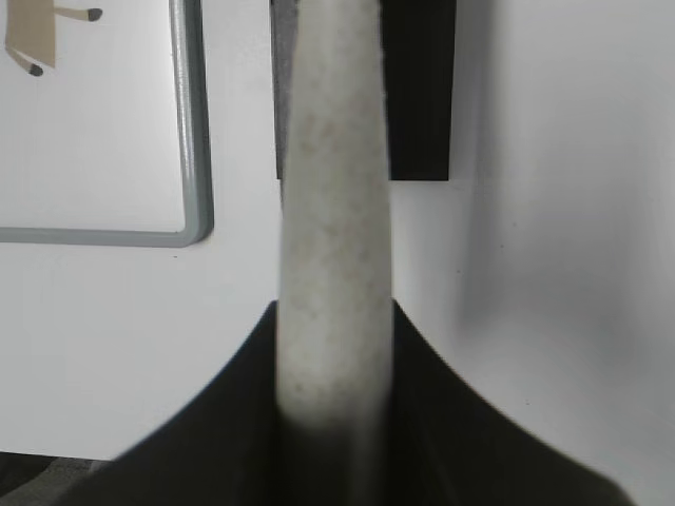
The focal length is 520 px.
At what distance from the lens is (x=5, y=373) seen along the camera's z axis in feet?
0.933

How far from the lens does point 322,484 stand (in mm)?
77

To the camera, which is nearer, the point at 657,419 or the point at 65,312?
the point at 657,419

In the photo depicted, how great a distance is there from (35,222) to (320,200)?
8.98 inches

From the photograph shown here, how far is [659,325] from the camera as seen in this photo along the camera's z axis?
0.772 ft

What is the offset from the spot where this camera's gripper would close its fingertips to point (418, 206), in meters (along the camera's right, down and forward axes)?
(0.037, -0.038, 0.114)

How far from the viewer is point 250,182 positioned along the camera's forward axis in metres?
0.242

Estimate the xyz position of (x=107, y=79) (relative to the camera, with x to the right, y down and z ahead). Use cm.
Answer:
(-10.3, -6.8, 23.1)

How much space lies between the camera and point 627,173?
22.1 cm

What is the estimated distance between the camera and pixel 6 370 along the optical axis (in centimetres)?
28.4

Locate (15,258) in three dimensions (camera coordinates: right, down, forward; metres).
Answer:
(-0.165, 0.013, 0.266)

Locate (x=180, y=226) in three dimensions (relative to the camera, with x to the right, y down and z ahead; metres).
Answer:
(-0.075, -0.004, 0.244)

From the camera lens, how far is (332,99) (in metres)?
0.077

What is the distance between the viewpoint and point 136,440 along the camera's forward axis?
28.5 cm

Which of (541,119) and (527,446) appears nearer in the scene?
(527,446)

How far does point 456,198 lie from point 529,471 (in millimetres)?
180

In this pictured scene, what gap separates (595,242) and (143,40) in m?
0.215

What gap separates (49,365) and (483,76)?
0.263m

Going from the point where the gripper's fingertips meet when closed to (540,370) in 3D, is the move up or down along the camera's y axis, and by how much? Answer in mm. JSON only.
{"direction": "down", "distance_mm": 40}

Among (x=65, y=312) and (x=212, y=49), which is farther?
(x=65, y=312)

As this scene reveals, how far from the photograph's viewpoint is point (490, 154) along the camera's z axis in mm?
225

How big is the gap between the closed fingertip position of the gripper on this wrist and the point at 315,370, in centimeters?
4.5

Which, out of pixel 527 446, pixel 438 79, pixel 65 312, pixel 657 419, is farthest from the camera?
pixel 65 312

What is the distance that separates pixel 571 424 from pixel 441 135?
15.4 centimetres

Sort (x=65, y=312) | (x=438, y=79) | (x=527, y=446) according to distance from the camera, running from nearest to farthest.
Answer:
(x=527, y=446)
(x=438, y=79)
(x=65, y=312)

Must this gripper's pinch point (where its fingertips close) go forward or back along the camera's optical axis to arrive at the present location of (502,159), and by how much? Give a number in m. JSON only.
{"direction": "forward", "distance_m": 0.104}

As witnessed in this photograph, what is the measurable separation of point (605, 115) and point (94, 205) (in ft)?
0.758
